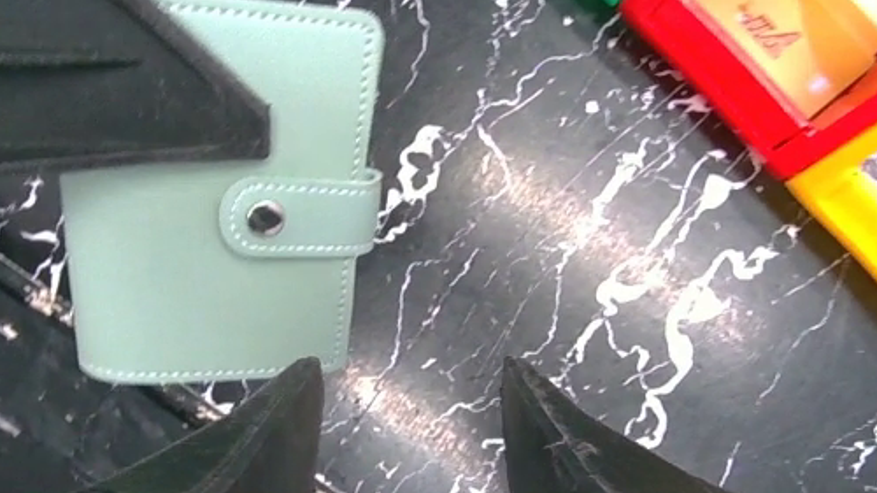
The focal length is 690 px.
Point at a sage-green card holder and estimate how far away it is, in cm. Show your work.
Position in the image: (211, 271)
Endpoints: (62, 185), (379, 188)
Size in pixels = sqrt((379 - 62)^2 + (188 - 185)^2) = 317 px
Physical size: about 7.8 cm
Distance = focal length * physical size / size in pixels = 690 * 7.8 / 317 = 17.0 cm
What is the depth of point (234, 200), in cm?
17.3
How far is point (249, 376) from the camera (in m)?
0.20
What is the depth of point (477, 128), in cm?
37.9
